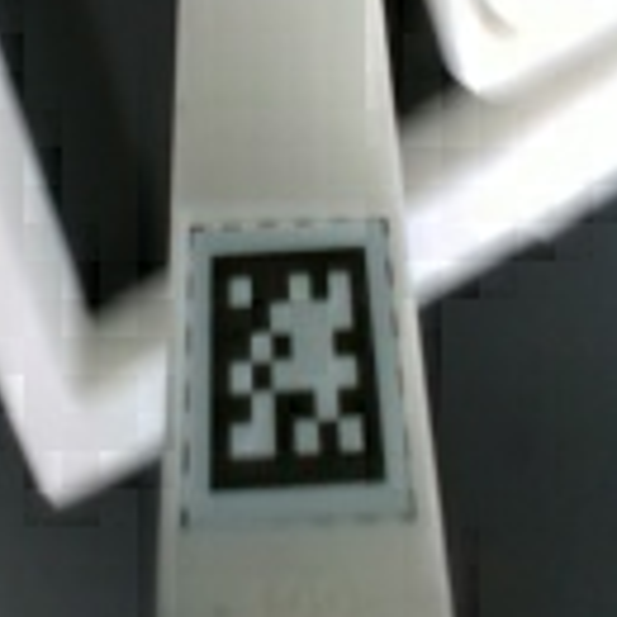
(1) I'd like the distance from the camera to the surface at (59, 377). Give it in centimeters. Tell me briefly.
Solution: Roughly 25 cm.
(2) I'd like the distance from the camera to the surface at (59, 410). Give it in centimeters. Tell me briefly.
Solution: Roughly 25 cm.
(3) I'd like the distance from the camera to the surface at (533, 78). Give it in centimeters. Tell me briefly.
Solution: Roughly 24 cm.
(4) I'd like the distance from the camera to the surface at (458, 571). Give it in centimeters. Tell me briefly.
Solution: Roughly 34 cm.
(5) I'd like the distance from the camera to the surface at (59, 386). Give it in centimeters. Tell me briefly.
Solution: Roughly 25 cm.
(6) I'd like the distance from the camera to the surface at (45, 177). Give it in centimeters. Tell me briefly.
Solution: Roughly 26 cm.
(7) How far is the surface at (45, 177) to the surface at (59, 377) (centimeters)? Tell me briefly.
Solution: Just about 4 cm.
